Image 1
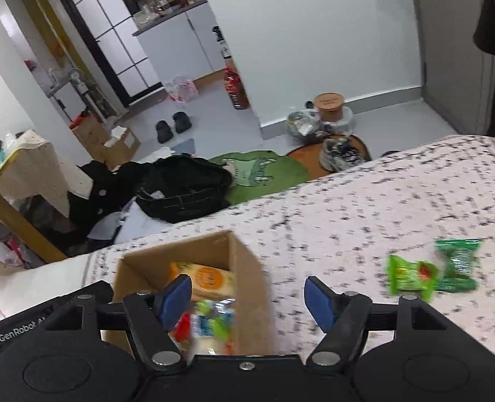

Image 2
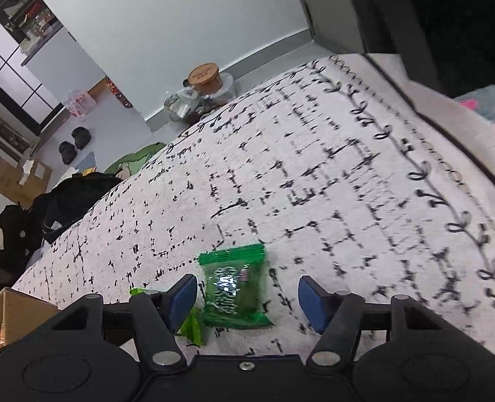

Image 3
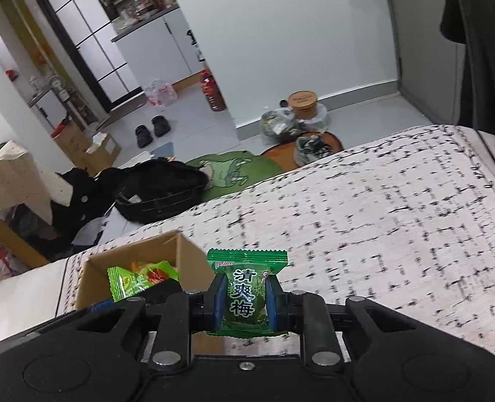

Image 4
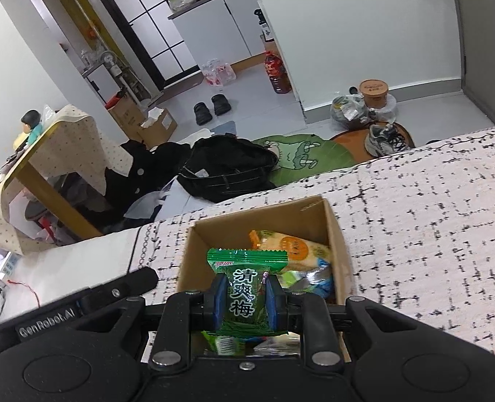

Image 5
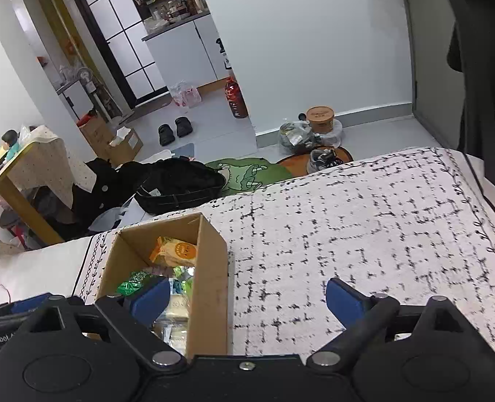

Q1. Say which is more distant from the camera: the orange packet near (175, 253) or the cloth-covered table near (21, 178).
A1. cloth-covered table

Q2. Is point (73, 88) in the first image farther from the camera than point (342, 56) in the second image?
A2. Yes.

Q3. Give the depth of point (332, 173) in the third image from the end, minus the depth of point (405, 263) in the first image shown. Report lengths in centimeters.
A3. 12.7

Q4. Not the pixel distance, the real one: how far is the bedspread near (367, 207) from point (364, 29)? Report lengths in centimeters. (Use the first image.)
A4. 109.5

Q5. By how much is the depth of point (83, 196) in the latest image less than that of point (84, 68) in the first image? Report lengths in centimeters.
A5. 110.3

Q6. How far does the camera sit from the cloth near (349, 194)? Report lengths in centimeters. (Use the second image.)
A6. 18.7

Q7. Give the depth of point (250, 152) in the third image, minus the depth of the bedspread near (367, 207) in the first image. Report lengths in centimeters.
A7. 96.1

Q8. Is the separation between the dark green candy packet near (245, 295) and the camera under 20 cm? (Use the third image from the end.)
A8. Yes.

